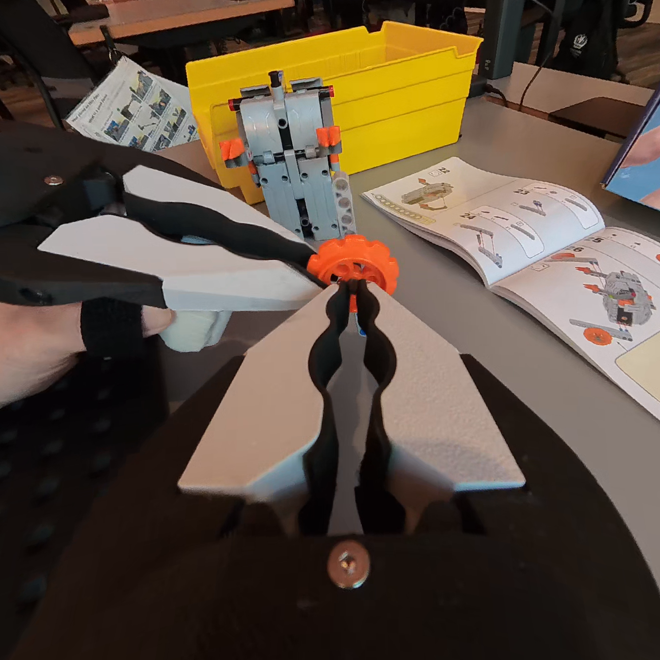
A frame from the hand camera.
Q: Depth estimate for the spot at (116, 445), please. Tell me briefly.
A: Maybe 19.2cm.
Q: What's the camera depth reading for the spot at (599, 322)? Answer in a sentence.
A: I'd estimate 20.4cm.
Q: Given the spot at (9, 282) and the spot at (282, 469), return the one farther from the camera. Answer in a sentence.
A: The more distant is the spot at (9, 282).
